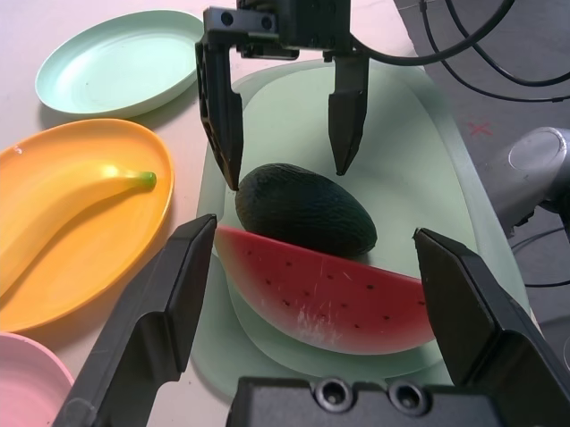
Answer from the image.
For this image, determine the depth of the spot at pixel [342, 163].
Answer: 10.5 inches
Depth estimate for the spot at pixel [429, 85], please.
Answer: 13.1 inches
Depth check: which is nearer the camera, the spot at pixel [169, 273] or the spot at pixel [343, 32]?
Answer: the spot at pixel [169, 273]
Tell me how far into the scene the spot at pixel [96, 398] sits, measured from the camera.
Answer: 2.4 inches
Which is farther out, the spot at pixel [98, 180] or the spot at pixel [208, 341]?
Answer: the spot at pixel [98, 180]
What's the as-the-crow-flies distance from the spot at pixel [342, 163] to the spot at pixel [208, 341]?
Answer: 6.1 inches
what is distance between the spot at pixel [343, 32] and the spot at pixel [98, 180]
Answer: 8.7 inches
